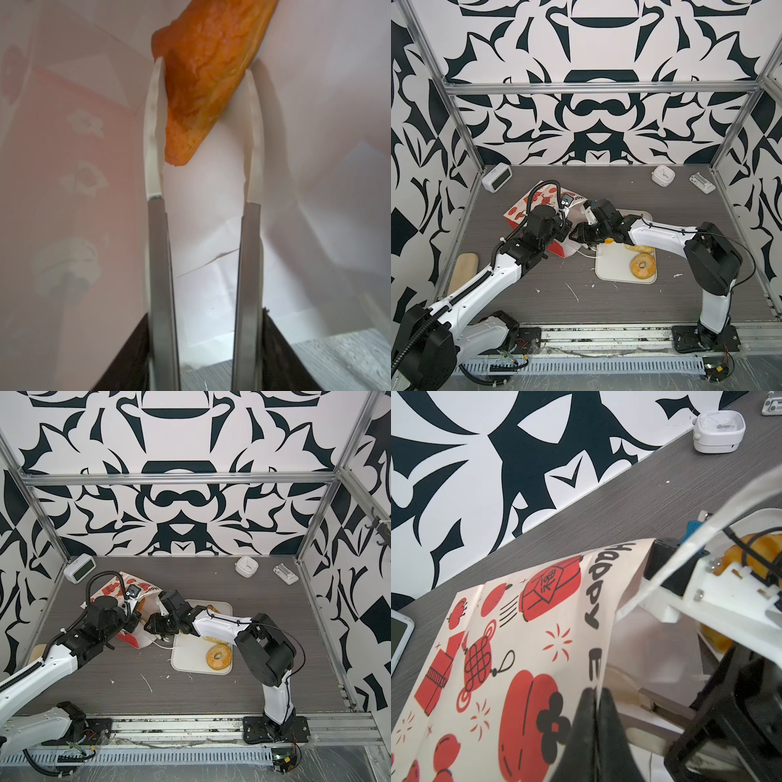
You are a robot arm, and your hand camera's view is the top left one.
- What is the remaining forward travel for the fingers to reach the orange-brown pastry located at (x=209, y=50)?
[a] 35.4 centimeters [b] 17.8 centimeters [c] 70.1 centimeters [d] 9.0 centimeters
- d
